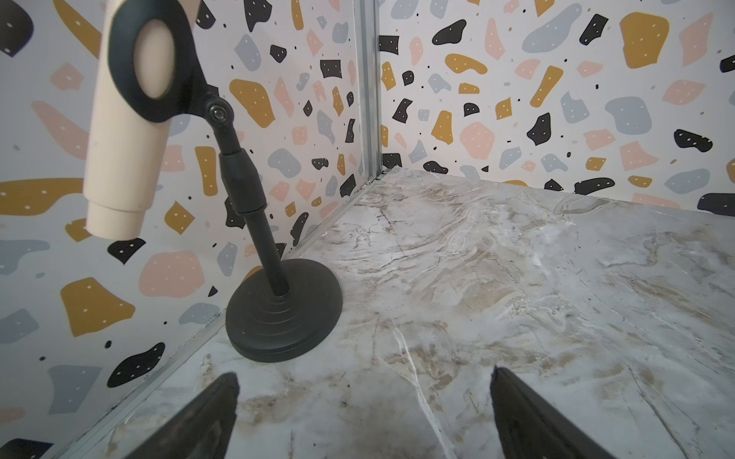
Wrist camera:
The black stand near x=285, y=314 right of the gripper? True or false?
false
How far away from the viewer does the black stand near x=285, y=314 sit? In millimeters, please.
237 millimeters
